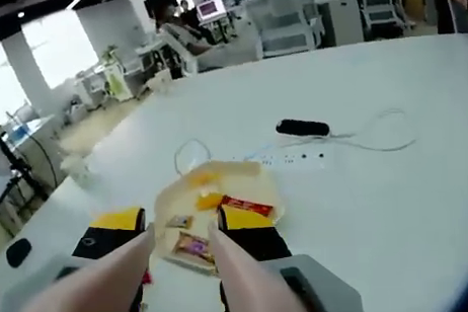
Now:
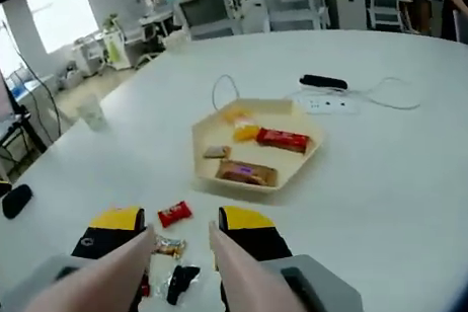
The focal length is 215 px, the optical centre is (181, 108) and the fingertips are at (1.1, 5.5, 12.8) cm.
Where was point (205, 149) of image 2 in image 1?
[169, 218]
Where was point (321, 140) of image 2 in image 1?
[284, 210]
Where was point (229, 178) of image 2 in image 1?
[183, 253]
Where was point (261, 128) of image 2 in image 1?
[224, 195]
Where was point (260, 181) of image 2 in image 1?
[209, 258]
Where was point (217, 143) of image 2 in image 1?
[181, 211]
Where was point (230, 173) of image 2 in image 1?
[184, 248]
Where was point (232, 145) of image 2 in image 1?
[195, 214]
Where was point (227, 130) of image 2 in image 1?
[192, 196]
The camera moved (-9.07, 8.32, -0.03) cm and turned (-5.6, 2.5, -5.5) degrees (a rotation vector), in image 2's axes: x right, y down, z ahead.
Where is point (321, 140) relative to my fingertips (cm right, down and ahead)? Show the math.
Match in image 1: (284, 210)
Lens distortion: too large to triangulate
Estimated depth: about 25.3 cm
Right of the camera: about 19.6 cm
Down from the camera: about 4.5 cm
From the fingertips = (right, down, depth) - fingertips = (19.6, 4.5, 25.3) - (1.1, 5.5, 12.8) = (18.5, -1.0, 12.5) cm
Between the fingers? no
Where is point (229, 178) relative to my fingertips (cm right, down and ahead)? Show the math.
Match in image 1: (183, 253)
Lens distortion: too large to triangulate
Estimated depth: about 26.8 cm
Right of the camera: about 6.3 cm
Down from the camera: about 9.3 cm
From the fingertips = (right, down, depth) - fingertips = (6.3, 9.3, 26.8) - (1.1, 5.5, 12.8) = (5.2, 3.8, 14.0) cm
Between the fingers? no
